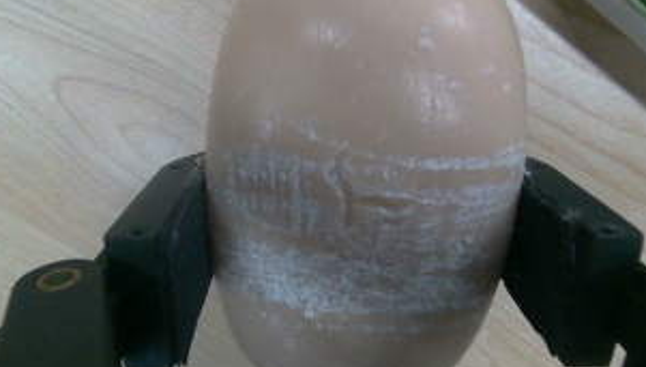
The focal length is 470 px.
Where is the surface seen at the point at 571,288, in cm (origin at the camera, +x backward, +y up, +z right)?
(-7.2, -1.6, 3.9)

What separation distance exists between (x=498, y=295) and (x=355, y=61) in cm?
11.6

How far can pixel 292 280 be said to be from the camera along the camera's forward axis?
0.077 metres

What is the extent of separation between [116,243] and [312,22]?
0.042m

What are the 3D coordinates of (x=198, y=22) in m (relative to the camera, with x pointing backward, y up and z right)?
(-0.120, 0.042, -0.032)

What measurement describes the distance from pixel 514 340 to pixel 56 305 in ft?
0.476

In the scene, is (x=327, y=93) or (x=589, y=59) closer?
(x=327, y=93)

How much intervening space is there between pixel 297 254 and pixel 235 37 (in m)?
0.036

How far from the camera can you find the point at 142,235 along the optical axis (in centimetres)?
6.8

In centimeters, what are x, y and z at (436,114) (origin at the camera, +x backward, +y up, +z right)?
(-6.7, 1.0, 1.6)

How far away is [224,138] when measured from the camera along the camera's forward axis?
0.075 metres

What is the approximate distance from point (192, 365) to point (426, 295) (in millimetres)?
121

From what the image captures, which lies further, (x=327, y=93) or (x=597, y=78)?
(x=597, y=78)

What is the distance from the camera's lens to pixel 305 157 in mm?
69

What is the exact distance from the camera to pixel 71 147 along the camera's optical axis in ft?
0.445

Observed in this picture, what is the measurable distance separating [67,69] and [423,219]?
0.353 feet

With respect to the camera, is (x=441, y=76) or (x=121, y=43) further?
(x=121, y=43)

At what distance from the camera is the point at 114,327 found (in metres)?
0.061

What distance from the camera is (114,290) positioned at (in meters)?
0.069

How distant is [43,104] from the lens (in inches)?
5.14

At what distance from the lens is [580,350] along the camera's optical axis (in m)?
0.075
